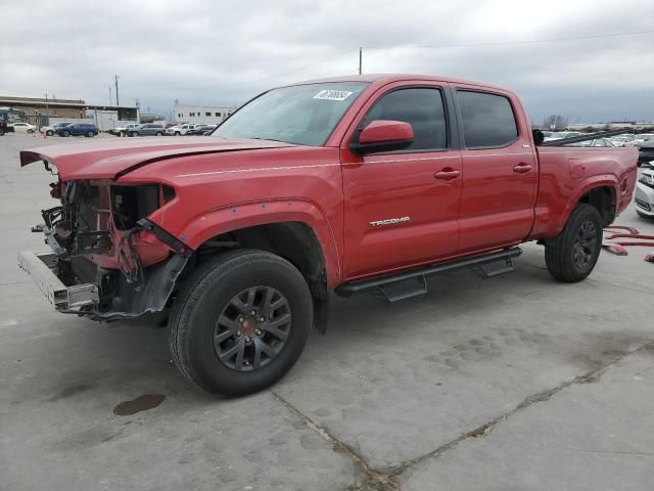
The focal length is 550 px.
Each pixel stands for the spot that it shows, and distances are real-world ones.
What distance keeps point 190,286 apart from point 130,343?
1410mm

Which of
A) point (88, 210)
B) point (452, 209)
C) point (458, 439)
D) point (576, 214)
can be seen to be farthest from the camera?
point (576, 214)

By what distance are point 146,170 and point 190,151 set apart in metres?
0.31

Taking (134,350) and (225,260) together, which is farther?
(134,350)

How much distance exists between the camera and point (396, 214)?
150 inches

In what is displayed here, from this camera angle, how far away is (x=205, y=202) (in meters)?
2.89

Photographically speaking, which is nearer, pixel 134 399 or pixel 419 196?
pixel 134 399

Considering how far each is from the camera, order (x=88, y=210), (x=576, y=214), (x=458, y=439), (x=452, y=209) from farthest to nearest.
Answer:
(x=576, y=214)
(x=452, y=209)
(x=88, y=210)
(x=458, y=439)

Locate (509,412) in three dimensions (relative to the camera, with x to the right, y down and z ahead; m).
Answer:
(1.02, 0.93, 3.08)

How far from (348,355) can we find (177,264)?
5.08ft

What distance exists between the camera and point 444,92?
4.32 meters

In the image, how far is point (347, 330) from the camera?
440cm

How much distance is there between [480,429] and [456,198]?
186cm

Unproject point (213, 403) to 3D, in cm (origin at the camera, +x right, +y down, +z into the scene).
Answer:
(-66, 91, 319)

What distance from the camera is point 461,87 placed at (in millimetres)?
4520

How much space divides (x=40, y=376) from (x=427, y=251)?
9.06 ft

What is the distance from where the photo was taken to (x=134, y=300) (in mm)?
3039

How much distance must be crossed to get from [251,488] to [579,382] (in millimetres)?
2206

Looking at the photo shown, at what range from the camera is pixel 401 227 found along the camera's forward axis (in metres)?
3.87

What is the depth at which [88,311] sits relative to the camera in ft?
9.80

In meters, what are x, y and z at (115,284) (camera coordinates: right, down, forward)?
(-1.20, 0.22, 3.14)

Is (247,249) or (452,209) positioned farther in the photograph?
(452,209)

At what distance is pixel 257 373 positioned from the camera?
3236 mm
